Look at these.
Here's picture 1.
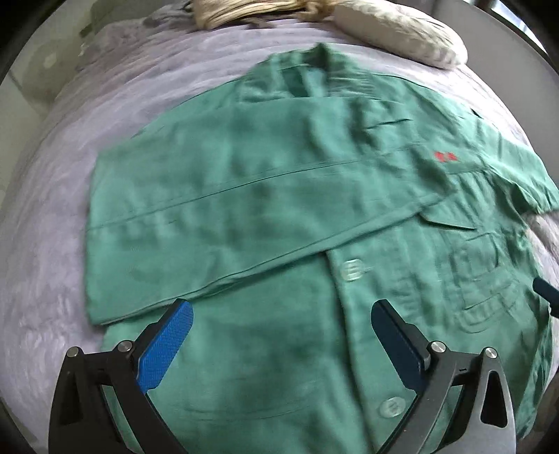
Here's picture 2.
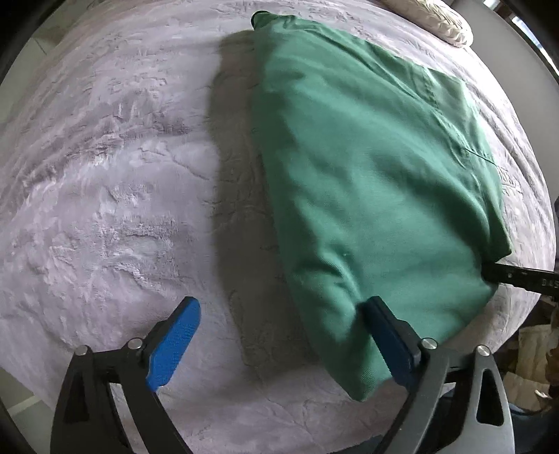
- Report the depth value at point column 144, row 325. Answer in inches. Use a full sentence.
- Point column 144, row 325 lies at roughly 4.9 inches from the camera.
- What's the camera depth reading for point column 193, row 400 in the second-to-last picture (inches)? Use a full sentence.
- In camera coordinates, point column 193, row 400 in the second-to-last picture has a depth of 4.6 inches.
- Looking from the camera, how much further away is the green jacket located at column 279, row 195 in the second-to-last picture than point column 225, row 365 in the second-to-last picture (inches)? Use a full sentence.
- With point column 225, row 365 in the second-to-last picture set to zero depth, the green jacket located at column 279, row 195 in the second-to-last picture sits at 1.7 inches.
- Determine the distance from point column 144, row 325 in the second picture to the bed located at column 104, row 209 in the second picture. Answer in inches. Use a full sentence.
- The actual distance between point column 144, row 325 in the second picture and the bed located at column 104, row 209 in the second picture is close to 3.9 inches.
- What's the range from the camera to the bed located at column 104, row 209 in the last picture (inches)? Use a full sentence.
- Seen from the camera, the bed located at column 104, row 209 in the last picture lies at a depth of 5.2 inches.
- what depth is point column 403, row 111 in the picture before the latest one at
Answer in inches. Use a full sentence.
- The z-distance from the camera to point column 403, row 111 in the picture before the latest one is 7.3 inches.
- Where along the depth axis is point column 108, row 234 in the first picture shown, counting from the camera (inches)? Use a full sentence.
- The distance between the lens and point column 108, row 234 in the first picture shown is 6.6 inches.
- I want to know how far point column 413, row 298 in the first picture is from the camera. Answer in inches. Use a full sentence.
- The estimated depth of point column 413, row 298 in the first picture from the camera is 5.5 inches.
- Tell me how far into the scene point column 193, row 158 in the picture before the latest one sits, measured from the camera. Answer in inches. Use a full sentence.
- In camera coordinates, point column 193, row 158 in the picture before the latest one has a depth of 7.5 inches.
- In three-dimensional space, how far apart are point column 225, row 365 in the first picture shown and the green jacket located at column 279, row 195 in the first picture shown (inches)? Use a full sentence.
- The direct distance between point column 225, row 365 in the first picture shown and the green jacket located at column 279, row 195 in the first picture shown works out to 5.5 inches.
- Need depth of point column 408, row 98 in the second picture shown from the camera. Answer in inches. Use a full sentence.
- Point column 408, row 98 in the second picture shown appears at a camera distance of 5.5 inches.
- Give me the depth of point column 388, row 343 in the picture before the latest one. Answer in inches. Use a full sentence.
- Relative to the camera, point column 388, row 343 in the picture before the latest one sits at a depth of 3.2 inches.
